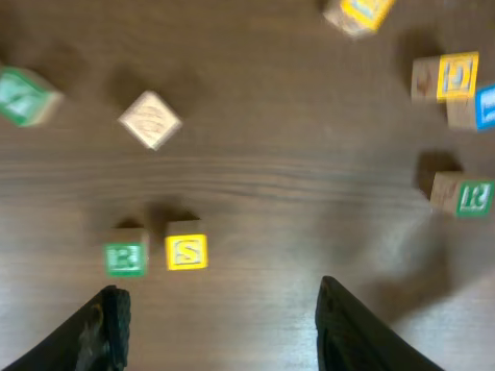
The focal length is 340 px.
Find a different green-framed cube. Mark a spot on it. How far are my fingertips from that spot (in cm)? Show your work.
Where the fingertips would meet: at (207, 303), depth ~ 9.5 cm
Different green-framed cube: at (462, 195), depth ~ 27.9 cm
Forward = object depth - fingertip depth = 27.9 - 9.5 = 18.4 cm
Right of the fingertips ~ 21.0 cm
Down from the fingertips ~ -2.4 cm
Distance = sqrt(forward**2 + right**2 + down**2) = sqrt(18.4**2 + 21.0**2 + (-2.4)**2) = 28.0 cm
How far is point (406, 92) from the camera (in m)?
0.28
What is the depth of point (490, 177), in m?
0.31
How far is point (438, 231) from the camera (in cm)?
32.2
